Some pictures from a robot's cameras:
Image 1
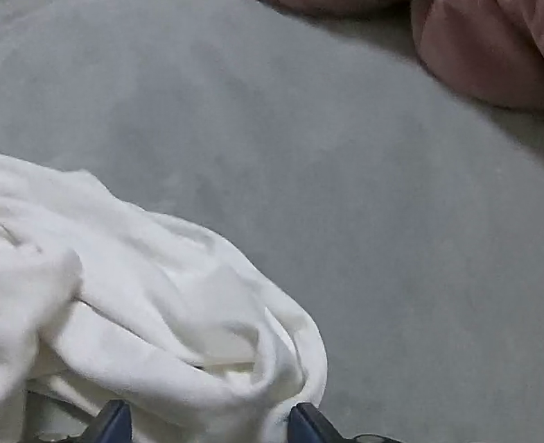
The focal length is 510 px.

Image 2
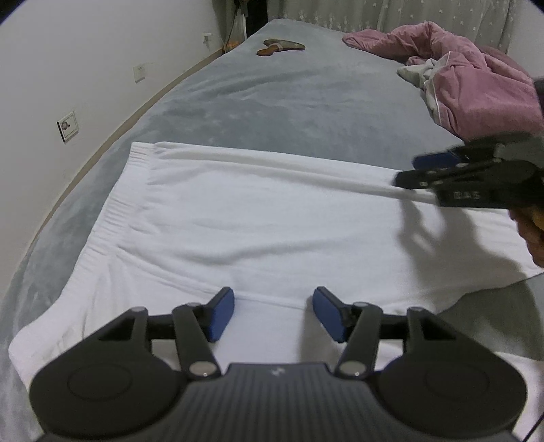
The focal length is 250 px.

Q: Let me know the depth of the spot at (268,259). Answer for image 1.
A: about 9.0 inches
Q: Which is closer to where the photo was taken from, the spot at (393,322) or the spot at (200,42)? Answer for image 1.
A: the spot at (393,322)
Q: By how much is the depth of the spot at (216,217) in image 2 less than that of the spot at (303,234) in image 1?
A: 2.1 inches
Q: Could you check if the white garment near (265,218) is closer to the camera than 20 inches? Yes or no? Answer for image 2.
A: yes
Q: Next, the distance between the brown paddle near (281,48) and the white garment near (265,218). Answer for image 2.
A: about 25.4 inches
